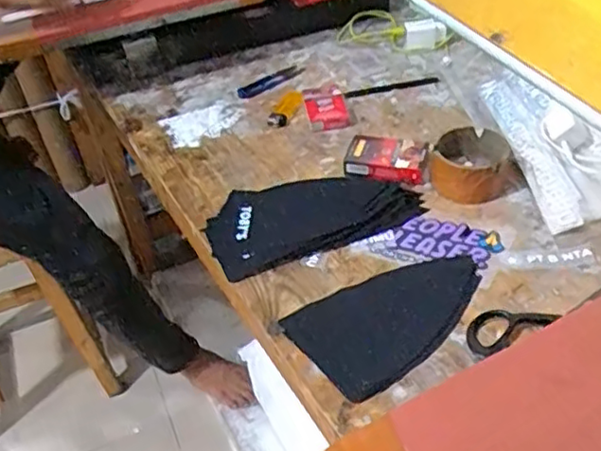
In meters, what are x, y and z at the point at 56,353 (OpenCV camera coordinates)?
(-0.581, 0.306, 1.549)

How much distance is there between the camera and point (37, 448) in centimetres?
141.6

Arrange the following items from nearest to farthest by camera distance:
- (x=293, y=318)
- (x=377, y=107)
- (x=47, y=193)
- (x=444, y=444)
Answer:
(x=444, y=444) < (x=293, y=318) < (x=377, y=107) < (x=47, y=193)

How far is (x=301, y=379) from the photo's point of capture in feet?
1.84

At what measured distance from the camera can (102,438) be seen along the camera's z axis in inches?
54.93

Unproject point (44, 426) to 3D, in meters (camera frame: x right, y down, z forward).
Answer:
(-0.559, 0.440, 1.424)

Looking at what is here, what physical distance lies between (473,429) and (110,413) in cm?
121.2

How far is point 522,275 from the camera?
2.039ft

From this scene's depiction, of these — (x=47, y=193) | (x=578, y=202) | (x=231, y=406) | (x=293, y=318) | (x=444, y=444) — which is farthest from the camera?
(x=231, y=406)

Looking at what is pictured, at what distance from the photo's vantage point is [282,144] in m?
0.81

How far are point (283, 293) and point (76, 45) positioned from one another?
0.50 m

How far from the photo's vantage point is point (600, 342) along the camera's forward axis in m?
0.38

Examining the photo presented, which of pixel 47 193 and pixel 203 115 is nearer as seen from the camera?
pixel 203 115

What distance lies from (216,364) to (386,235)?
0.80 metres

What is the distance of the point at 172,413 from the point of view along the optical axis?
1.37 m

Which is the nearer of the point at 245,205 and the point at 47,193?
the point at 245,205

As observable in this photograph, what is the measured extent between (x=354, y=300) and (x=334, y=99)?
0.33 m

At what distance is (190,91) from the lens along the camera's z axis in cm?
93.2

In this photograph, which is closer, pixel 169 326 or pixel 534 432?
pixel 534 432

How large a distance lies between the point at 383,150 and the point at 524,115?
0.18 m

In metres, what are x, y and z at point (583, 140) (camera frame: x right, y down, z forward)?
(0.319, -0.095, 0.712)

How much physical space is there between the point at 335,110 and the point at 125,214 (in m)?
1.02

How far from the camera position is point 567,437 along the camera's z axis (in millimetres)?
343
